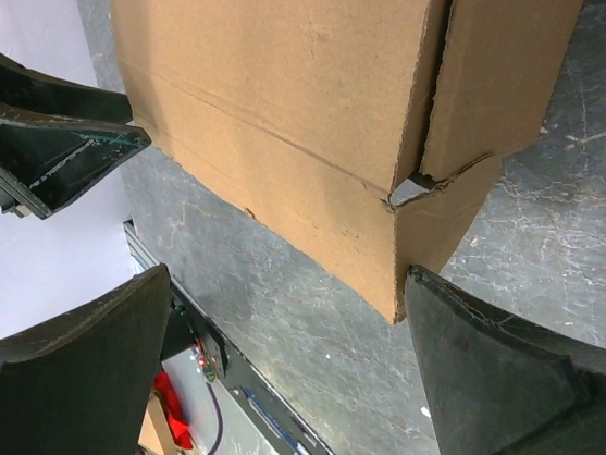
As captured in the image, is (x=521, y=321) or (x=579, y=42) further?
(x=579, y=42)

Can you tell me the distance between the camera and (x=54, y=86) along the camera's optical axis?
28.8 centimetres

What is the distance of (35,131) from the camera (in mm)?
246

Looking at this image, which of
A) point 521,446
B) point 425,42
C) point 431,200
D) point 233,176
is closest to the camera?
point 521,446

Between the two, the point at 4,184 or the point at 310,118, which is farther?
the point at 4,184

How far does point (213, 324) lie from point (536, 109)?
0.507 meters

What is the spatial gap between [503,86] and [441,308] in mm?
71

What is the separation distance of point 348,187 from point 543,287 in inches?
4.14

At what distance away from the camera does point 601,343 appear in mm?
172

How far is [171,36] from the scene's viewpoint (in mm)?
208

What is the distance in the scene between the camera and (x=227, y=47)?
16.9 centimetres

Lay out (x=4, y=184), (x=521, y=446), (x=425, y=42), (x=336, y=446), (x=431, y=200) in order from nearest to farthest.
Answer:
(x=521, y=446)
(x=425, y=42)
(x=431, y=200)
(x=4, y=184)
(x=336, y=446)

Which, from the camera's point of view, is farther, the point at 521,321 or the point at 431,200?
the point at 431,200

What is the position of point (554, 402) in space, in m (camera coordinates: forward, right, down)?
(0.067, 0.039, 0.027)

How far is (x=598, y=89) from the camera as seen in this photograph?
0.144 meters

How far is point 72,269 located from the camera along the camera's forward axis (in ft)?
2.655

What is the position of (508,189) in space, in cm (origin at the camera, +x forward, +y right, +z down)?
(18.1, 8.7, -1.6)

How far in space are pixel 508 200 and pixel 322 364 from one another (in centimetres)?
23.6

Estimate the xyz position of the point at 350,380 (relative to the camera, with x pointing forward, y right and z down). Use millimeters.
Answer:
(338, 38, 121)

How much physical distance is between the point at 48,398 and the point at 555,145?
17.5 centimetres

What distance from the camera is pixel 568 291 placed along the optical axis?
175 mm

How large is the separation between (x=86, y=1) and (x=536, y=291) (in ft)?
2.075

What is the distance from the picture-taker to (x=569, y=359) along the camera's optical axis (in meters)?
0.070
